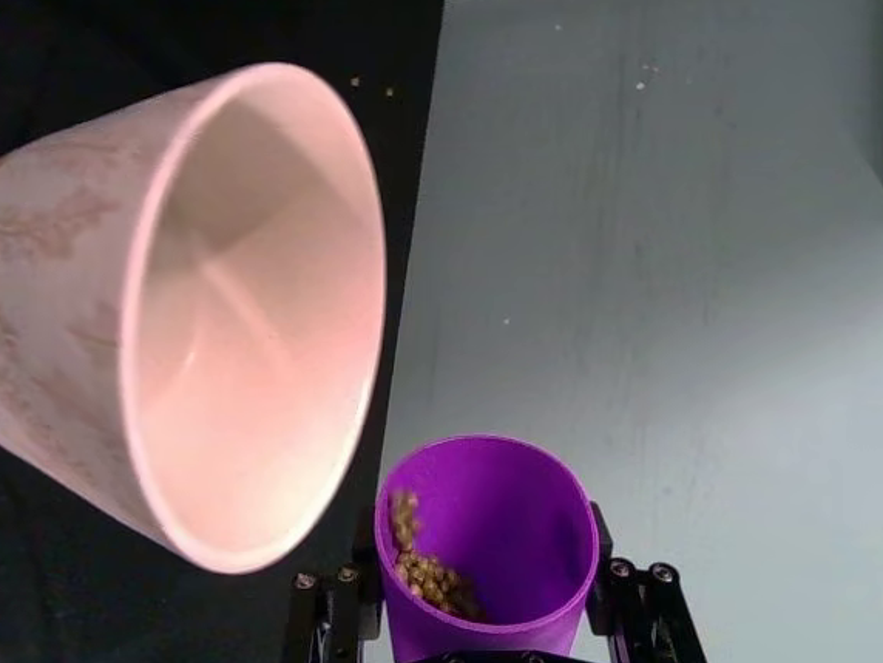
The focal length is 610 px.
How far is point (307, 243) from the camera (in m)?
0.227
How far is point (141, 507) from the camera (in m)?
0.125
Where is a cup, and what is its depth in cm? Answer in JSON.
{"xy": [167, 266], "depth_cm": 21.1}
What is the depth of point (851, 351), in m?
0.668
